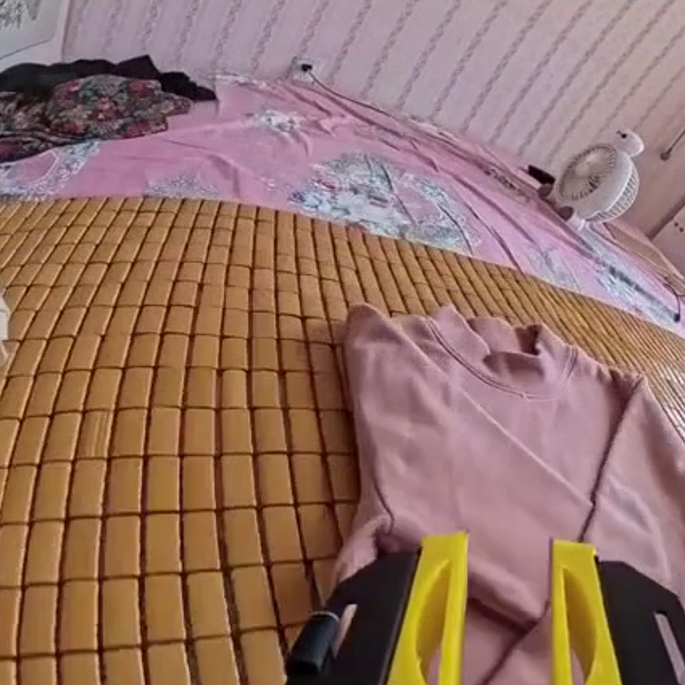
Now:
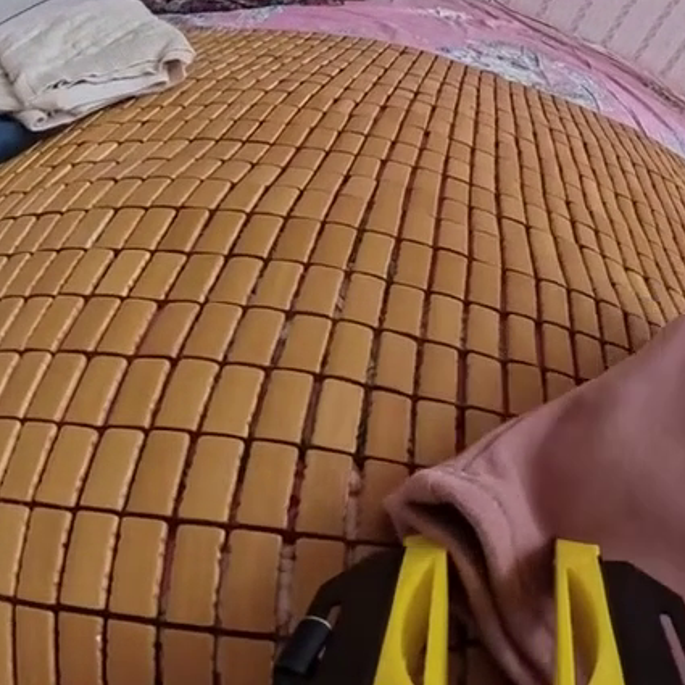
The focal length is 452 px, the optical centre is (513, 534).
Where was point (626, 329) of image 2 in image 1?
hidden
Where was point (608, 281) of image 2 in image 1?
hidden
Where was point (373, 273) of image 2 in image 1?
out of view
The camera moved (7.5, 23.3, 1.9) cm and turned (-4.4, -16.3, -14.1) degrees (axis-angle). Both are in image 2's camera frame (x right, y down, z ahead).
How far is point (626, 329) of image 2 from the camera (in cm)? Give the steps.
In image 1: hidden, so can't triangulate
Depth by eye ≈ 29.6 cm
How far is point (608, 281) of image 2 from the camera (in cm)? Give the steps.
In image 1: hidden, so can't triangulate
Depth by eye ≈ 31.3 cm
